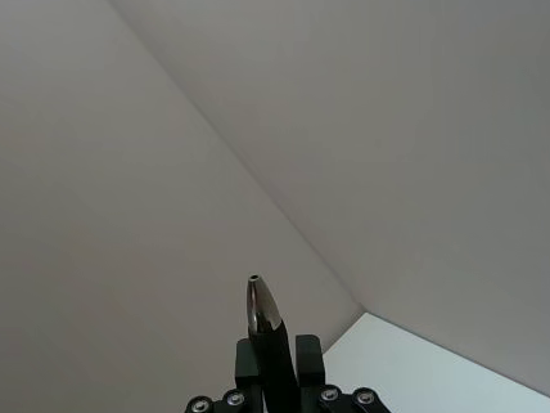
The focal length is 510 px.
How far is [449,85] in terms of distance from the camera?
0.279 metres

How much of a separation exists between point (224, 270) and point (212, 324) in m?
0.090

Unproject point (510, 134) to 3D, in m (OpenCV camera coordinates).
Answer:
(0.124, -0.038, 0.267)

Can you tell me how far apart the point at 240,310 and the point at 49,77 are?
47.0 cm

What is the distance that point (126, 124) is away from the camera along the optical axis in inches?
30.60

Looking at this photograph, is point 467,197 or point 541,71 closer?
point 541,71

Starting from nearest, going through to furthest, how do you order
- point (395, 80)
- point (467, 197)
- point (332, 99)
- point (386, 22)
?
point (386, 22), point (395, 80), point (467, 197), point (332, 99)

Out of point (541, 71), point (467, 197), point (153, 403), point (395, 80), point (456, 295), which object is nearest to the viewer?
point (541, 71)

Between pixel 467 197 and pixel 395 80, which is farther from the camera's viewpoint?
pixel 467 197

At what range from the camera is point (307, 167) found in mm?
590

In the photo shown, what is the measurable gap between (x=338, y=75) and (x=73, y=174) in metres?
0.518

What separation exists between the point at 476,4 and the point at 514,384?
45.3cm

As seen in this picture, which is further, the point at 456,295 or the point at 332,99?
the point at 456,295

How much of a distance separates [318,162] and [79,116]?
1.336 ft

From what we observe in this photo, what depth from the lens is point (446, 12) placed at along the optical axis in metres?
0.240

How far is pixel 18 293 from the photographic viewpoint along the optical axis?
0.726m

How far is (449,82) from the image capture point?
27.8 cm

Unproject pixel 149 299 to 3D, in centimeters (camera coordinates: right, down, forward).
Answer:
(-19.7, 14.5, 79.3)

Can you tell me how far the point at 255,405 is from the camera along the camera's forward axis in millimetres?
145

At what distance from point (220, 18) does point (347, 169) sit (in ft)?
0.618

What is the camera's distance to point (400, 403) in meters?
0.639

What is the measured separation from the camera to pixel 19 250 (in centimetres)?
72.6

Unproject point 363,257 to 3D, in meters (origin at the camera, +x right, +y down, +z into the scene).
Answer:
(0.116, 0.068, 0.674)
